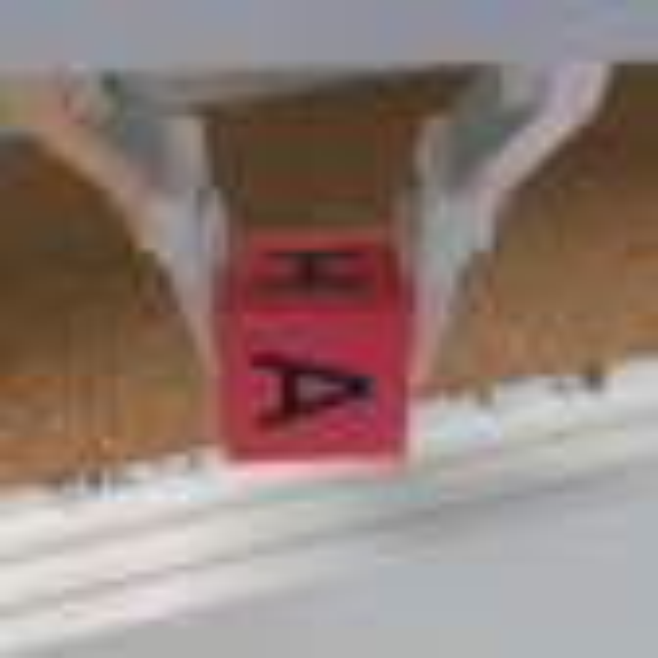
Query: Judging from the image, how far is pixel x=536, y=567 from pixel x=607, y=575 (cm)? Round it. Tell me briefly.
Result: Straight-line distance, pixel x=536, y=567 to pixel x=607, y=575: 2 cm.
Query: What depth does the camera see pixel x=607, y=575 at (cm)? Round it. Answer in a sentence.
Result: Pixel x=607, y=575 appears at a camera distance of 22 cm.
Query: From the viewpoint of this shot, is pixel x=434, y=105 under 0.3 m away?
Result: no
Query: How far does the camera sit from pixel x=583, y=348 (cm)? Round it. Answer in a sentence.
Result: Along the camera's viewing axis, pixel x=583, y=348 is 26 cm out.
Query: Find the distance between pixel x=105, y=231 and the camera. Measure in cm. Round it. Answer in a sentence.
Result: Pixel x=105, y=231 lies at roughly 36 cm from the camera.
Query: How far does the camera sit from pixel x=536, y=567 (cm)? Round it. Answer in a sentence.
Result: The estimated depth of pixel x=536, y=567 from the camera is 22 cm.
